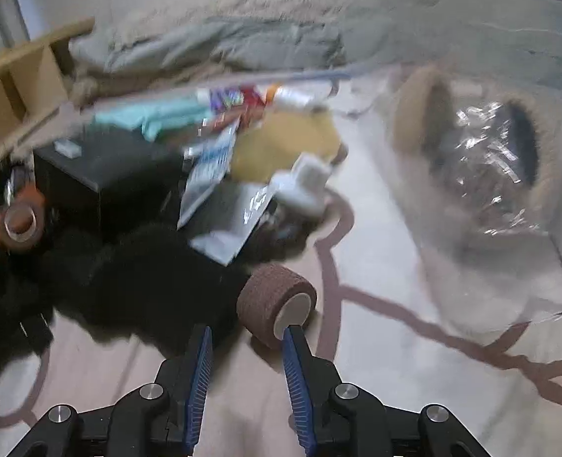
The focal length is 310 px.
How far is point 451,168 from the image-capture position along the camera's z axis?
20.1 cm

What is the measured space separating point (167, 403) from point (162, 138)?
0.261 metres

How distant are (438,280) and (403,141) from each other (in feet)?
0.342

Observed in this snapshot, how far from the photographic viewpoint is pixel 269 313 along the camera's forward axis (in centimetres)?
14.6

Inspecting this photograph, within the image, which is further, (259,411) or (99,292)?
(99,292)

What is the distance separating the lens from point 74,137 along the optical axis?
22.3 cm

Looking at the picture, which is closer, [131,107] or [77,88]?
[131,107]

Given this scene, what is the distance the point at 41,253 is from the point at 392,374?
0.275 meters

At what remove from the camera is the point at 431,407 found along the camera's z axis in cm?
6.6

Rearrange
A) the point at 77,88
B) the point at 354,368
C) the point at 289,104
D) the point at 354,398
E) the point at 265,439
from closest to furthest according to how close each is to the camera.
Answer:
the point at 354,398 → the point at 265,439 → the point at 354,368 → the point at 289,104 → the point at 77,88

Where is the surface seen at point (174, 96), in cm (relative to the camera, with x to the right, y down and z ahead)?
(-23.3, -30.4, 62.5)

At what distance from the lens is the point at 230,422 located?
13.7 centimetres

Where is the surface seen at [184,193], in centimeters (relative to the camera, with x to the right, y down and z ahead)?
(-7.7, -2.9, 23.9)

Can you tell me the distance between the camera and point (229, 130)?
260mm

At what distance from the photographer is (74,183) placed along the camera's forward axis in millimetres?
186

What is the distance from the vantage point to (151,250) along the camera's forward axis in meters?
0.198

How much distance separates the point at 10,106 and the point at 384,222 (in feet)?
4.278

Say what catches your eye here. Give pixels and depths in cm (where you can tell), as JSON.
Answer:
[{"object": "black box", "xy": [107, 177], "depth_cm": 19.1}, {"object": "clear plastic bin", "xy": [495, 162]}, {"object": "patterned mat", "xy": [420, 361], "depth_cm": 14.8}, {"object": "brown bandage roll", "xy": [276, 306], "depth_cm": 14.7}, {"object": "white bottle", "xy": [303, 187], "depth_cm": 23.7}]
